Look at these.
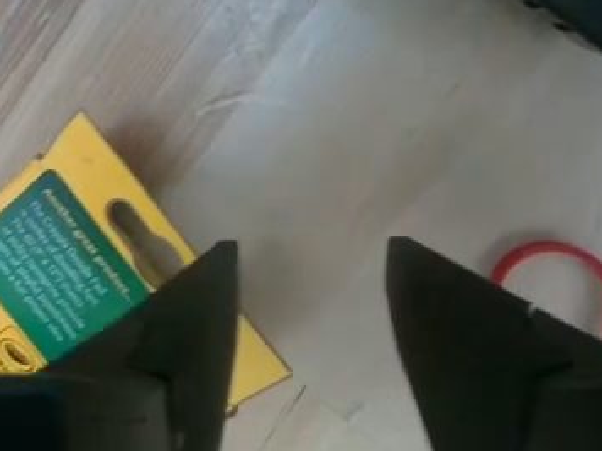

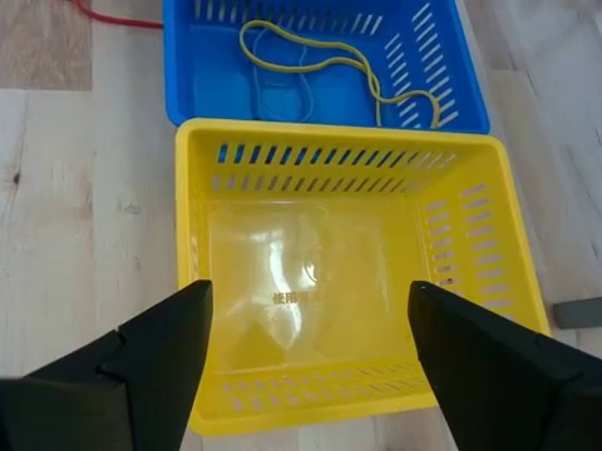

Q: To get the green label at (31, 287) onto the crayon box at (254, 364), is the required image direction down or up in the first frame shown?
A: down
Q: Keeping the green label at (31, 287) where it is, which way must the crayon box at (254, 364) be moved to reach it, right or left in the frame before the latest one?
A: left
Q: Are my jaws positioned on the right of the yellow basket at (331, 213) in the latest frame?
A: no
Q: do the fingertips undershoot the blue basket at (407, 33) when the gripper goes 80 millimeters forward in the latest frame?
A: yes
